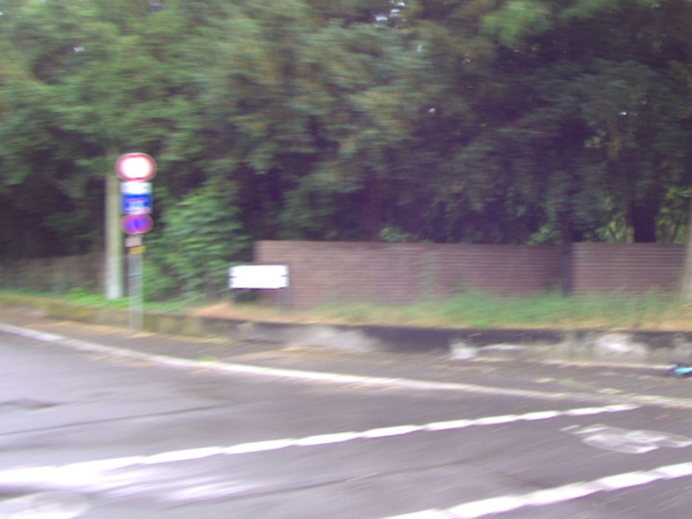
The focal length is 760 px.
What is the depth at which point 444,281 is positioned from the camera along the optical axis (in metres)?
17.1

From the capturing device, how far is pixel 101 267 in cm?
2205

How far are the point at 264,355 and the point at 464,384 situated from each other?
400cm

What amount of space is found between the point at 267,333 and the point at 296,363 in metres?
2.44

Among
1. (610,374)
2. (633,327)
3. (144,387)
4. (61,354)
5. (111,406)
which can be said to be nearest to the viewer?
(111,406)

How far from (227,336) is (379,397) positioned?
5995mm

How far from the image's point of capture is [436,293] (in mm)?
16951

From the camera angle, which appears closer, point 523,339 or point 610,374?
point 610,374

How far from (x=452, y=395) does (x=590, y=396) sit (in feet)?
6.05

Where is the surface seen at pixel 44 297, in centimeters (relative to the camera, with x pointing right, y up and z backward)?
(-904, -112, -2423)

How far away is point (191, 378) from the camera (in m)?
11.4

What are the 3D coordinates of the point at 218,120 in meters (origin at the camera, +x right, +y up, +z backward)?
(-2.73, 2.93, -17.21)

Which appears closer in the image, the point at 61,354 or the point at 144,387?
the point at 144,387

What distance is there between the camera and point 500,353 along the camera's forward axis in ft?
42.4

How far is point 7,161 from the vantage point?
894 inches

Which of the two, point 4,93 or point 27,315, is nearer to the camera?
point 4,93

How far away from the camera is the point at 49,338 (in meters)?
17.3

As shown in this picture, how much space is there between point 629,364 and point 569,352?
39.9 inches

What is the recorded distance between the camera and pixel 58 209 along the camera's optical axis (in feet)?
89.2

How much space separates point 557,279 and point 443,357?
5.70 metres

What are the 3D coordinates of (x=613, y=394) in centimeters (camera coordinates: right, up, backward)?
(358, -175, -988)

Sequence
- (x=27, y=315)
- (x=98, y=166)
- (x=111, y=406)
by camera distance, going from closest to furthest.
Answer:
(x=111, y=406), (x=98, y=166), (x=27, y=315)

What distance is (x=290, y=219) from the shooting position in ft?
56.5
